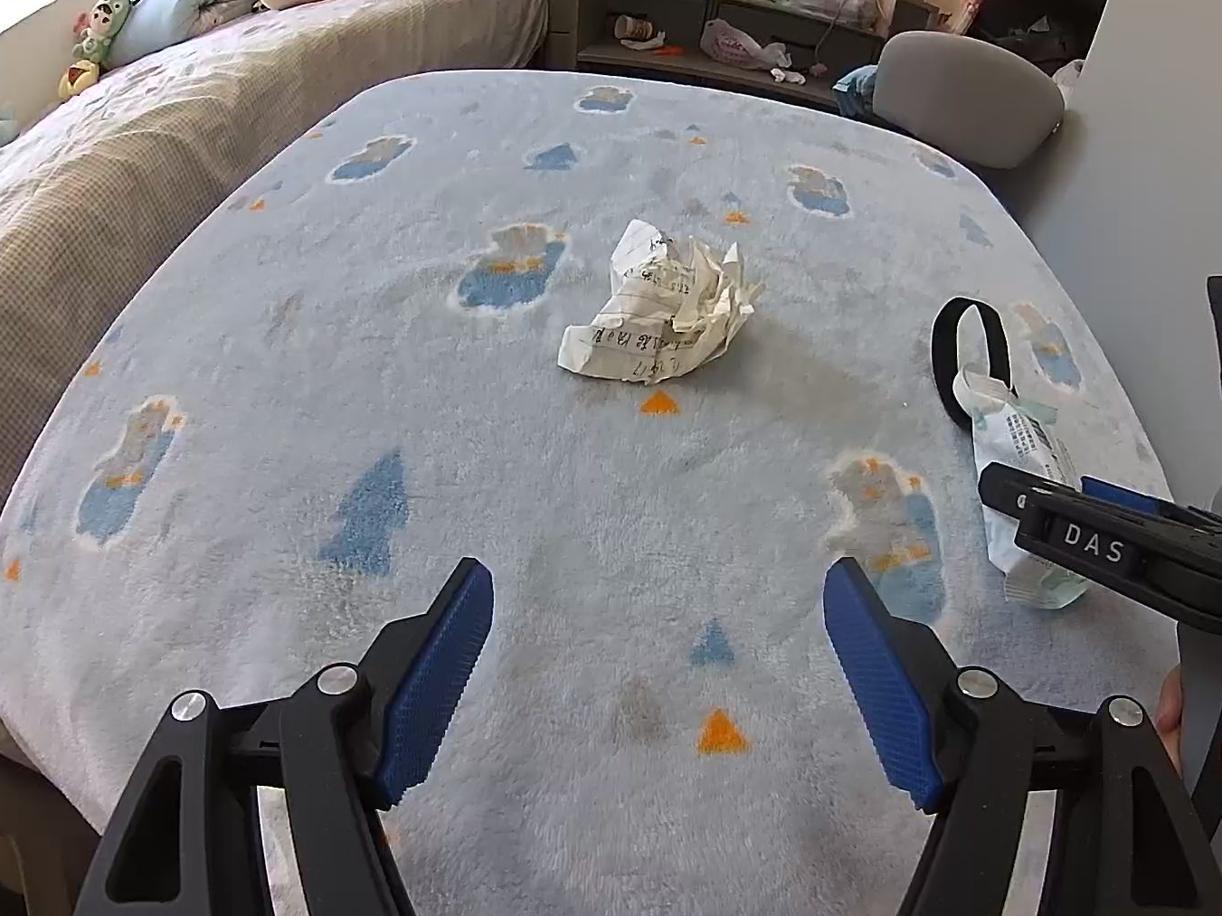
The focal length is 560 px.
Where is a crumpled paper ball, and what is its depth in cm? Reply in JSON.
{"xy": [667, 306], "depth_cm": 22.6}
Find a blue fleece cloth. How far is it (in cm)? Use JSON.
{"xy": [384, 383], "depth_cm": 21.9}
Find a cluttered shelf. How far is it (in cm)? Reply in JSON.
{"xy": [746, 22], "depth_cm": 117.4}
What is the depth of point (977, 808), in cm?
4.9
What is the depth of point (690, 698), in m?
0.159
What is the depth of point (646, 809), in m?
0.136
